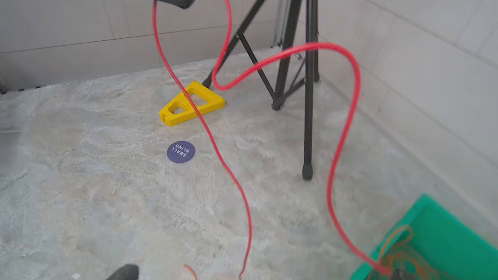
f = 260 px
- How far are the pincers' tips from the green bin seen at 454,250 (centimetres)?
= 37.8
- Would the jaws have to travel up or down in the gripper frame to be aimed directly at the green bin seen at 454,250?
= down
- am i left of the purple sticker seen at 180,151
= no
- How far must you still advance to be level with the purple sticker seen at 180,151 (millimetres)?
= 345
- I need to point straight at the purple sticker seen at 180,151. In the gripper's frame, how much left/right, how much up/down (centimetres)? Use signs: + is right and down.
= [-14.9, 15.3]
